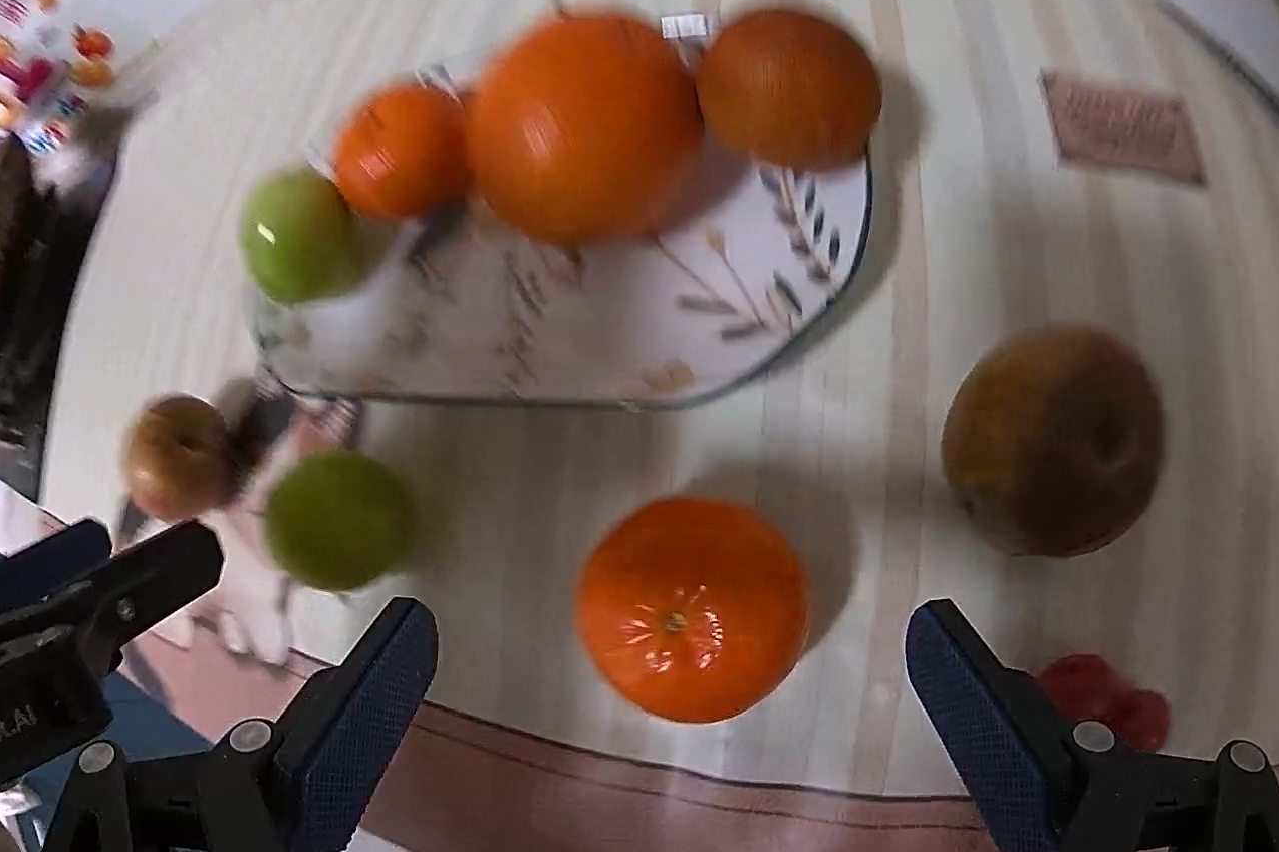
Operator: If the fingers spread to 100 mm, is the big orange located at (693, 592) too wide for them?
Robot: No
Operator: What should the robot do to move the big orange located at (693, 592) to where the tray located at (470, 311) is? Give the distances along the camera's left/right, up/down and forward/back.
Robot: Left: 85 mm, up: 89 mm, forward: 83 mm
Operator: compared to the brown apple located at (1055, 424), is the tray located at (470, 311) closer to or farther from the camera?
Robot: Farther
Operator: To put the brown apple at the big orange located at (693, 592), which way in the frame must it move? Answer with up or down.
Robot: Down
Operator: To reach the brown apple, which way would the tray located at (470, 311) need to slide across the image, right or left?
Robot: Right
